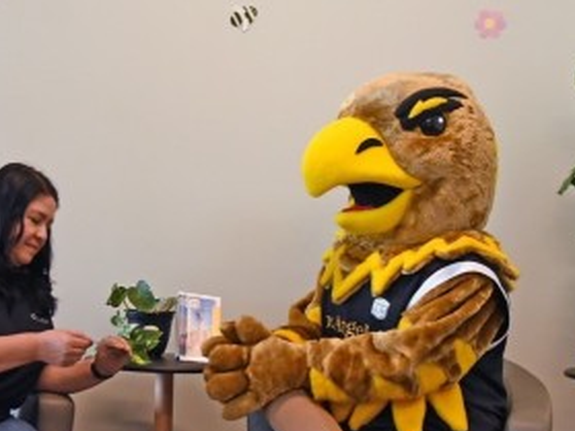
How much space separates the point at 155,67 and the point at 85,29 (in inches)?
9.2

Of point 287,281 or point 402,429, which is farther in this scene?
point 287,281

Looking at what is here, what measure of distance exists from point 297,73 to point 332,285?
81cm

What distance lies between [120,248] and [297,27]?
844 mm

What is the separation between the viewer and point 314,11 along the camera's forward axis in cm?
316

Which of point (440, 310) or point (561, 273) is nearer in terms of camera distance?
point (440, 310)

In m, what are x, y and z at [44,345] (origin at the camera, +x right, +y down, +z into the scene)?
(-0.52, 0.28, 2.18)

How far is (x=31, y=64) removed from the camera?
10.0ft

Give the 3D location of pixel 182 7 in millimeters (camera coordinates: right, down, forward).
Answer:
(-314, -615, 3115)

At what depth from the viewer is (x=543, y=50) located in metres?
3.24

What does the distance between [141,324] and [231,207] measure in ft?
1.94

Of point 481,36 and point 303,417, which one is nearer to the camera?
point 303,417

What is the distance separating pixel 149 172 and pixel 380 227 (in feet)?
2.82

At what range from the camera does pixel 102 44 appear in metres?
3.08

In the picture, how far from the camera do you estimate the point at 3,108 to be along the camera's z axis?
3.03 m

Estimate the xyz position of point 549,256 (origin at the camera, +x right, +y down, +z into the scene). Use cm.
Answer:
(79, 13, 319)

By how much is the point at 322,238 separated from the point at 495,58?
0.75 meters

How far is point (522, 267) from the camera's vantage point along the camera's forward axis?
3187mm

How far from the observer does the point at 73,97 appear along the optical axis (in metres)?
3.05

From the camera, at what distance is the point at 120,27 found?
3090mm

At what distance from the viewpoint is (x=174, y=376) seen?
9.51ft
